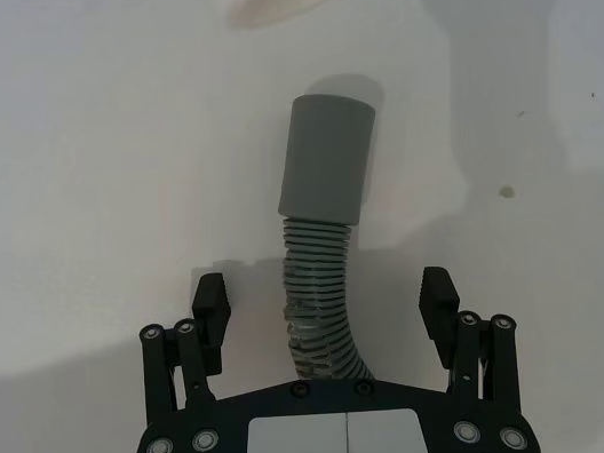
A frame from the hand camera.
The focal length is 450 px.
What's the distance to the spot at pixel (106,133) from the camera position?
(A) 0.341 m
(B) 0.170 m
B
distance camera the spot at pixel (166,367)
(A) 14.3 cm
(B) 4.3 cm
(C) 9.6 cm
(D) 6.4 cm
A
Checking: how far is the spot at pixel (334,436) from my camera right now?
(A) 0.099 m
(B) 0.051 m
A
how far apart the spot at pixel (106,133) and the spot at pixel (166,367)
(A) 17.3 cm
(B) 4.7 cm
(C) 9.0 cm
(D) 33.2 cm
C
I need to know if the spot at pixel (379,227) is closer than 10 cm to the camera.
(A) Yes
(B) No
B
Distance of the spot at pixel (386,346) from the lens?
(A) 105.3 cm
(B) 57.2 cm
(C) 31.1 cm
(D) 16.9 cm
D
